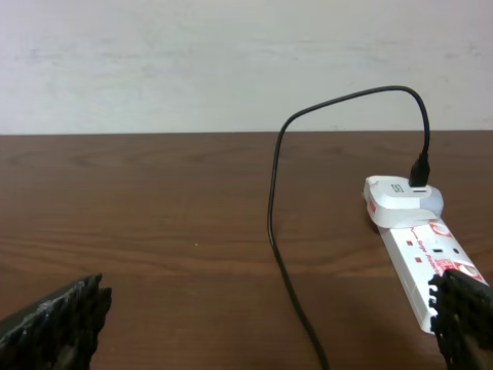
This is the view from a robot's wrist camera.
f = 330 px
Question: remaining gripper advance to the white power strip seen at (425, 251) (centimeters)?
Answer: 18.1 cm

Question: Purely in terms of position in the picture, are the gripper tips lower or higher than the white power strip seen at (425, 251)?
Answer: lower

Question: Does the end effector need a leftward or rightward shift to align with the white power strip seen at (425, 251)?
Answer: right

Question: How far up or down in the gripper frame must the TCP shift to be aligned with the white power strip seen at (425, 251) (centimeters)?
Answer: 11.2 cm down

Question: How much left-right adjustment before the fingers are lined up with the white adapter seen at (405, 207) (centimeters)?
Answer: 13.7 cm right

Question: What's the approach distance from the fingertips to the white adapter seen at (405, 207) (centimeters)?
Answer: 21.2 cm

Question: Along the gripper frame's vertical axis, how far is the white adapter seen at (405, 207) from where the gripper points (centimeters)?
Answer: 8.3 cm down

